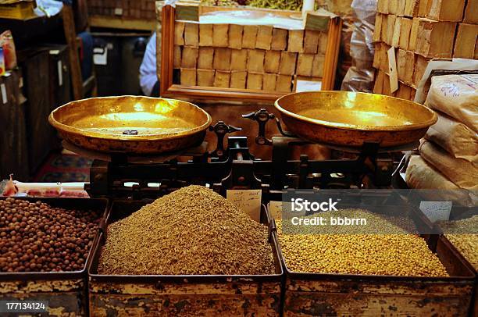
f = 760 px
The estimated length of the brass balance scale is 0.72 m.
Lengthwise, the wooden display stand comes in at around 0.54 m.
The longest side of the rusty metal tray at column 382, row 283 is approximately 0.31 m.
